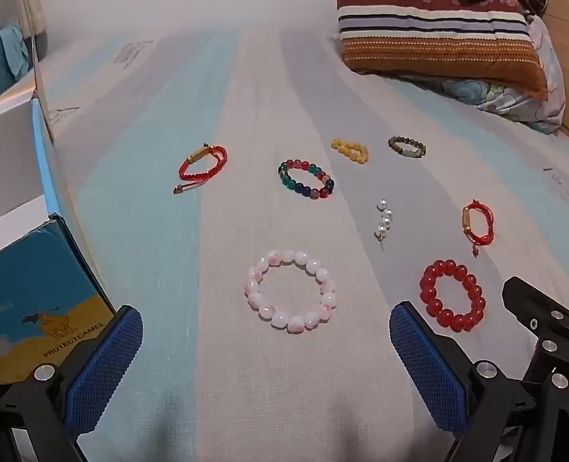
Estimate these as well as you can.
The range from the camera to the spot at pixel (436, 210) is 324 mm.
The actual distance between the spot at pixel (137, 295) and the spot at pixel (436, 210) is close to 319 mm.
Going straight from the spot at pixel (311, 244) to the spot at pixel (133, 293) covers 156 mm.
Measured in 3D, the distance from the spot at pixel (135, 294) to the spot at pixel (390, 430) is 211 mm.
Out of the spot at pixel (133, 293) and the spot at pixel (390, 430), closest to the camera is the spot at pixel (390, 430).
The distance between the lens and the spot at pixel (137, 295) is 216 mm.
